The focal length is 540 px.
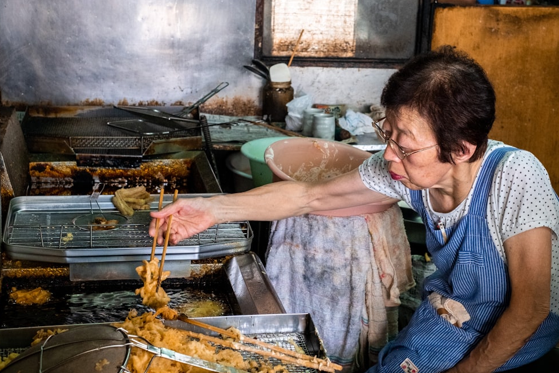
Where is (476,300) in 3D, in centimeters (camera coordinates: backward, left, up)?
(-240, -88, -51)

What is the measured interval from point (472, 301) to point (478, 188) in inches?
20.9

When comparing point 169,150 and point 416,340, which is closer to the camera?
point 416,340

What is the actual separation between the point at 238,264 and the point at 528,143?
442 cm

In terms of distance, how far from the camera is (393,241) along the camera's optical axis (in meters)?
3.20

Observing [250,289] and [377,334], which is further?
[377,334]

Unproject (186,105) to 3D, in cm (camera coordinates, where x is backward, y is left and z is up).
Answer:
(-521, 91, 79)

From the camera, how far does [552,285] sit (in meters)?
2.31

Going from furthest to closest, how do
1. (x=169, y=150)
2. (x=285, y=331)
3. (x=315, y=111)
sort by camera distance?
1. (x=315, y=111)
2. (x=169, y=150)
3. (x=285, y=331)

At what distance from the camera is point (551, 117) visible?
5655 mm

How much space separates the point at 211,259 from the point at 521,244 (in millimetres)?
1336

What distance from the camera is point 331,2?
5241 mm

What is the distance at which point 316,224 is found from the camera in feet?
10.2

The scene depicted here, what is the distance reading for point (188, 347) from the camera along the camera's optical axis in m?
1.66

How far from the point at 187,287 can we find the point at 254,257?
33 centimetres

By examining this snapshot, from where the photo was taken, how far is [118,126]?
4.22 m

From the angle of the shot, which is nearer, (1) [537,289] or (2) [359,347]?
(1) [537,289]

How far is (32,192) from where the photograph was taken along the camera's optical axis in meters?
3.53

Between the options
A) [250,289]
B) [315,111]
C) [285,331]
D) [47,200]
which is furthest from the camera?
[315,111]

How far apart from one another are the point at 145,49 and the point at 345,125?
79.3 inches

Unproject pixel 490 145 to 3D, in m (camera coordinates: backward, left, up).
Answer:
(-2.36, -0.93, 0.18)

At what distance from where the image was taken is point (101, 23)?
488 cm

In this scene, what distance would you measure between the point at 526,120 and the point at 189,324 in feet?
16.3
